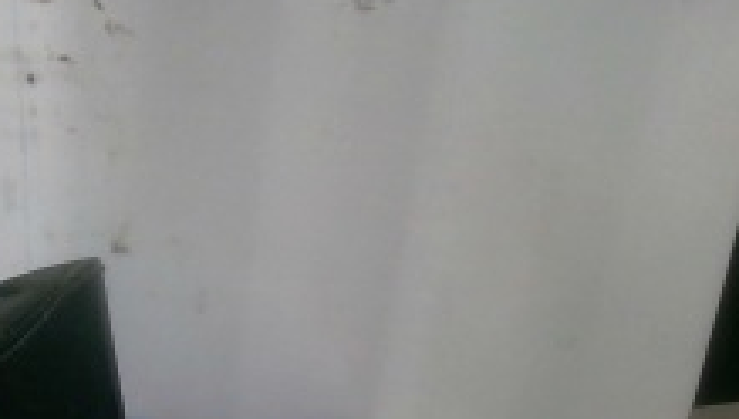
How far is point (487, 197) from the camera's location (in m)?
0.301

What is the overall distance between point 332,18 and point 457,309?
12.9 cm

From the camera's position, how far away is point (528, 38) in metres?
0.287

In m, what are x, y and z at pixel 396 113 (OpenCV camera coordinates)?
(0.011, -0.038, 0.296)

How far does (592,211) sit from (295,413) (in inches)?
6.25

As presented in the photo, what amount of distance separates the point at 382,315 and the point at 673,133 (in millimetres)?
141

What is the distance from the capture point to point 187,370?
0.329m

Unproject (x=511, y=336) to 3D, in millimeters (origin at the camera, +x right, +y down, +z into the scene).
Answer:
(62, 55, 313)

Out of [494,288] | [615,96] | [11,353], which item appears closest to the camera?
[11,353]

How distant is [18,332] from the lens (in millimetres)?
75

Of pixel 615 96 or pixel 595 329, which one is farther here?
pixel 595 329

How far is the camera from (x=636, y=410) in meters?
0.316

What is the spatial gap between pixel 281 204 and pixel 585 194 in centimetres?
12.5

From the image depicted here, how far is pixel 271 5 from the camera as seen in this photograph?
0.291m

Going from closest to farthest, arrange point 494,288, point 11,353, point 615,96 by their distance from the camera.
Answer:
point 11,353 → point 615,96 → point 494,288

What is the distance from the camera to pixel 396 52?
0.955ft

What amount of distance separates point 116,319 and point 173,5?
13.6cm

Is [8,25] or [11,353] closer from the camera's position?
[11,353]

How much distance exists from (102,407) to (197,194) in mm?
225

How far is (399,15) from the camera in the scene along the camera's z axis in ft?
0.945

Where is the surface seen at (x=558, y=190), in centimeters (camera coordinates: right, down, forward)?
(7.8, -0.7, 29.8)

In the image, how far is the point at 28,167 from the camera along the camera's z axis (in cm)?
31.2
